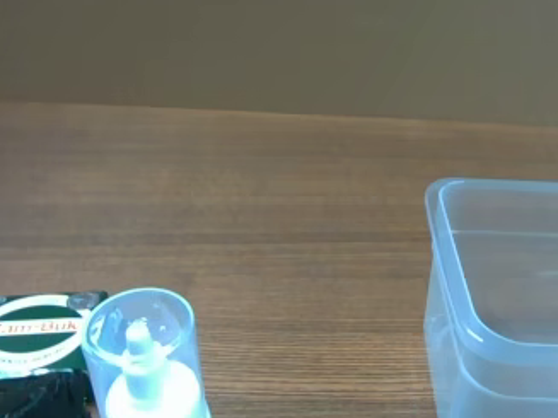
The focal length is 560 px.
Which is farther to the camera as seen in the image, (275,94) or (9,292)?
(275,94)

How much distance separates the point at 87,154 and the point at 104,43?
131 millimetres

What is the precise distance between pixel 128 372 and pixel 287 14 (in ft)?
1.54

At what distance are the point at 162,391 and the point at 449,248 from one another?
150mm

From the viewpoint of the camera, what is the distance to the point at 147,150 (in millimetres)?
543

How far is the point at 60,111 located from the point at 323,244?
35.3 centimetres

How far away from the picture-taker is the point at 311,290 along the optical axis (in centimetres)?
37.2

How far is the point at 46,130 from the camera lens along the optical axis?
0.58 meters

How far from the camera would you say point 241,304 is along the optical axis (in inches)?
14.27

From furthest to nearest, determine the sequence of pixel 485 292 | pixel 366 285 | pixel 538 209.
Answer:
1. pixel 366 285
2. pixel 485 292
3. pixel 538 209

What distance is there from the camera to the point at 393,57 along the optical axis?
57.3 cm

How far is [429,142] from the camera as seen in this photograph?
1.843ft

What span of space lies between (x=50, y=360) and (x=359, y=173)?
0.30 meters

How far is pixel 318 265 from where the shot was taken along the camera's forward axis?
0.40m

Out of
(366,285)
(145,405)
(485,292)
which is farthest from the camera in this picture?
(366,285)

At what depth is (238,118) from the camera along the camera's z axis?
0.60 meters

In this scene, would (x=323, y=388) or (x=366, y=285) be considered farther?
(x=366, y=285)

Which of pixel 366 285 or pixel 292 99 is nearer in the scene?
pixel 366 285

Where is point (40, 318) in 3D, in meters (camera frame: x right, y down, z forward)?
(-0.126, 0.058, 0.316)

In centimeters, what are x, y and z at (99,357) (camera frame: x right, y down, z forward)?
(-4.8, 4.1, 16.1)

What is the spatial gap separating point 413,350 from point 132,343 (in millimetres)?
212

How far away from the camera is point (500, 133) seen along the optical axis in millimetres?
580

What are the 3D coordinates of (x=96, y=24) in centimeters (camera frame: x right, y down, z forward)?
(-17.9, -18.5, 58.2)
